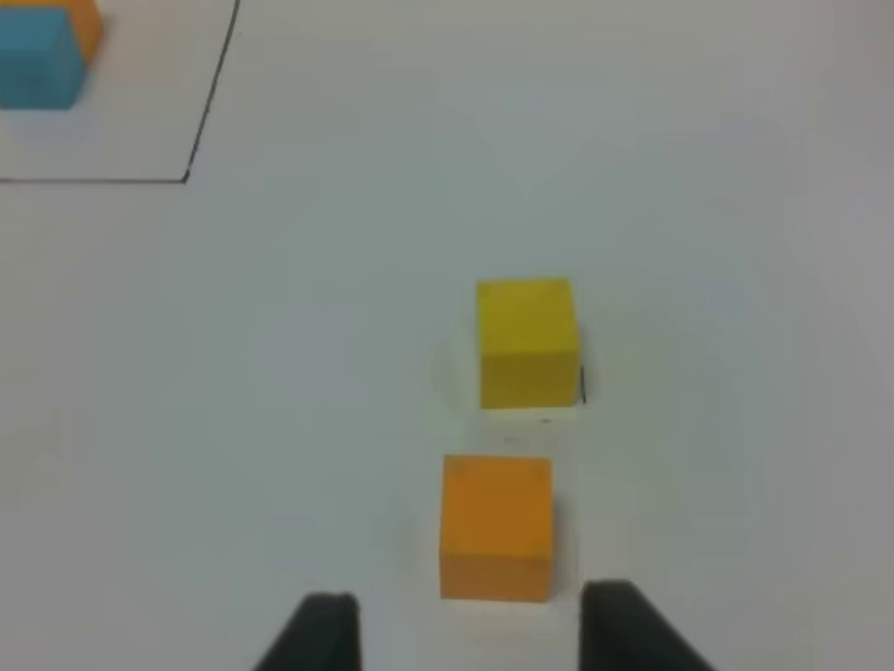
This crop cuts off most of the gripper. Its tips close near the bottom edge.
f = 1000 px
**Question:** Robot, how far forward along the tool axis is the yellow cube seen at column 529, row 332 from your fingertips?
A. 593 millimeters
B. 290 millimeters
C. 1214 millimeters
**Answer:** B

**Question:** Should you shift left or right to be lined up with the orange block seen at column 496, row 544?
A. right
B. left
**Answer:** A

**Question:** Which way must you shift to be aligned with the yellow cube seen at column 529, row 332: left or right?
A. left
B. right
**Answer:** B

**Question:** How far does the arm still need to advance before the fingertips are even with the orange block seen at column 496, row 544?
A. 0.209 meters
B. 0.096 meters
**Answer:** A

